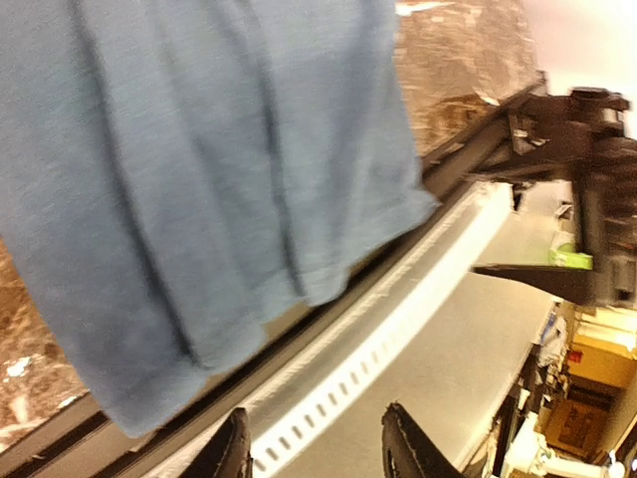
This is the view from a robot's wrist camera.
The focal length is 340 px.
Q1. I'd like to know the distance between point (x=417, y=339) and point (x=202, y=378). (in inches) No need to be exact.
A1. roughly 7 in

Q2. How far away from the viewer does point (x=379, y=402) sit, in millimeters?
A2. Somewhere near 244 mm.

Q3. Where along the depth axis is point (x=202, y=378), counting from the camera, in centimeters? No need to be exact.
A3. About 14 cm from the camera.

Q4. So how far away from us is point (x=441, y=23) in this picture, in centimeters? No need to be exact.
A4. Looks like 24 cm.

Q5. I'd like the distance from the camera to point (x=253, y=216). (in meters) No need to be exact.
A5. Maybe 0.16 m.

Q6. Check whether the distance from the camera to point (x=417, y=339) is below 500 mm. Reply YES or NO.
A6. YES

